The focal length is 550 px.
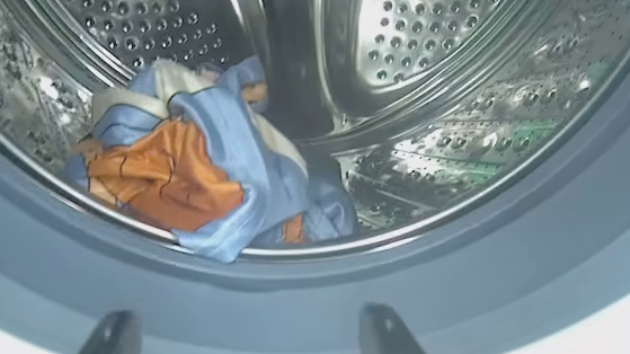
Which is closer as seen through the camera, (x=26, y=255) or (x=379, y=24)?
(x=26, y=255)

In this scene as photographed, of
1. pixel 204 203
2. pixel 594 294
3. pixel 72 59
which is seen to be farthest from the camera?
pixel 72 59

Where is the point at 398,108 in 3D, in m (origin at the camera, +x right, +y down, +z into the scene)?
(0.077, -0.063, 0.544)

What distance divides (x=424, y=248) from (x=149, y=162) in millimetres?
156

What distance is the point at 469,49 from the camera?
51.5 centimetres

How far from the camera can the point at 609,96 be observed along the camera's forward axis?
21.0 centimetres

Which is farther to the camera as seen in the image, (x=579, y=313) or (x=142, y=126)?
(x=142, y=126)

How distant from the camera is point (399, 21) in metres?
0.504

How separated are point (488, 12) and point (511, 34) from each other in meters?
0.027

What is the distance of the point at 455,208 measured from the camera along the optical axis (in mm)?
270

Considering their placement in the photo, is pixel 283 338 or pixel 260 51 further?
pixel 260 51

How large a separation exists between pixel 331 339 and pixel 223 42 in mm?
346

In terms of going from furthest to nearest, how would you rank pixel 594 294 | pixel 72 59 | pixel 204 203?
pixel 72 59, pixel 204 203, pixel 594 294

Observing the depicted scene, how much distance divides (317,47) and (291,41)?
24mm

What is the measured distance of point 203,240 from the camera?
26.9cm

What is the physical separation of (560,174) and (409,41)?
1.025 ft

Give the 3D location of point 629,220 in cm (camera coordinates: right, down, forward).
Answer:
(10.4, 1.5, 19.4)

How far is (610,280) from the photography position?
191 mm

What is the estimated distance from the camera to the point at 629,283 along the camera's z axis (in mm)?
187

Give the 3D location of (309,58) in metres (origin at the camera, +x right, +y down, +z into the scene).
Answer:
(-0.007, -0.106, 0.514)

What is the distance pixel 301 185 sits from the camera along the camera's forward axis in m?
0.340

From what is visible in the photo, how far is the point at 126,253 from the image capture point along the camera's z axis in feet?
0.824

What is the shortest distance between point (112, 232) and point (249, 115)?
10.9 cm
